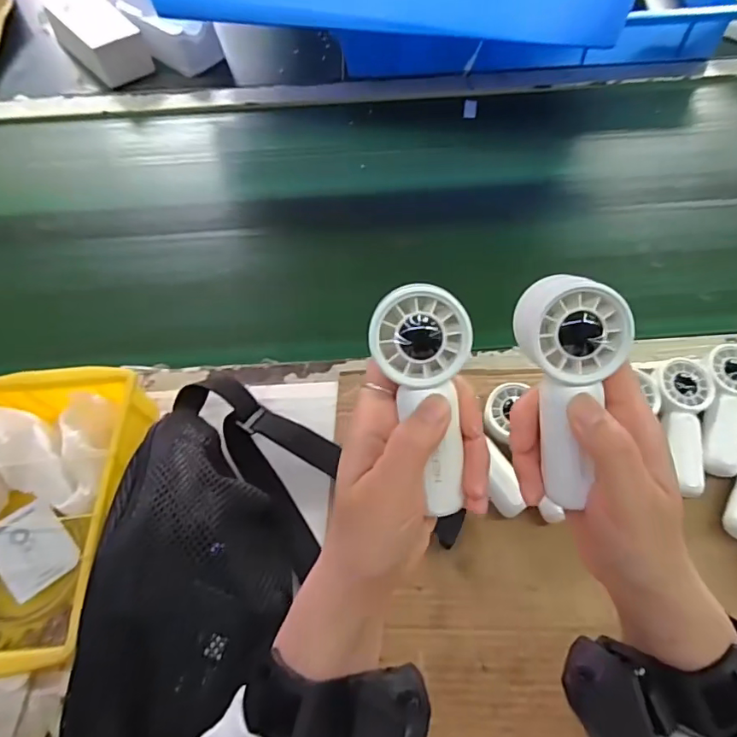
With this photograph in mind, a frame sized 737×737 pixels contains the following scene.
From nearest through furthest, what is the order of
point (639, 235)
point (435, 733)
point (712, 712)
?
point (712, 712)
point (435, 733)
point (639, 235)

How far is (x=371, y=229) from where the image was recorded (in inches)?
24.59

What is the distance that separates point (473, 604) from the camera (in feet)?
1.294

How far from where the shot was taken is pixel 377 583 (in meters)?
0.258

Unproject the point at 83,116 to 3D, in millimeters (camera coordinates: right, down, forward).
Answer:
(-391, -352, 696)

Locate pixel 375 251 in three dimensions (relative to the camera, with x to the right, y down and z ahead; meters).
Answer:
(0.010, -0.148, 0.614)

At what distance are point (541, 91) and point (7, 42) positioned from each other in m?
0.827

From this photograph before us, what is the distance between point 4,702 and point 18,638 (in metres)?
0.037

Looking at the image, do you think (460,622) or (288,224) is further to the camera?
(288,224)

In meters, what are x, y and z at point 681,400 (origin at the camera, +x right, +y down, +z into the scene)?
(0.263, 0.024, 0.413)

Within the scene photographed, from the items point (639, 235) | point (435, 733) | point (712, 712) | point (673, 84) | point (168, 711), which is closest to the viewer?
point (712, 712)

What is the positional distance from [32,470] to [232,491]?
15.5 cm

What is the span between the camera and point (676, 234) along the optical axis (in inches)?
20.94

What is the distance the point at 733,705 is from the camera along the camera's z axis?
0.243 metres

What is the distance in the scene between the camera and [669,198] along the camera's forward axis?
549 millimetres

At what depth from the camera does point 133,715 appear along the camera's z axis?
31.0 centimetres

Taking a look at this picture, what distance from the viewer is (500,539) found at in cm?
40.5

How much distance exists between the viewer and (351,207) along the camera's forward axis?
63.7cm

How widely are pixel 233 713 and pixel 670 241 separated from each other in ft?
1.874

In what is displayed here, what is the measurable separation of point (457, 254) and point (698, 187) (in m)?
0.289

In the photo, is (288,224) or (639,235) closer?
(639,235)

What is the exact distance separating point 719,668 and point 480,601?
6.85 inches

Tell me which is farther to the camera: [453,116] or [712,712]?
[453,116]
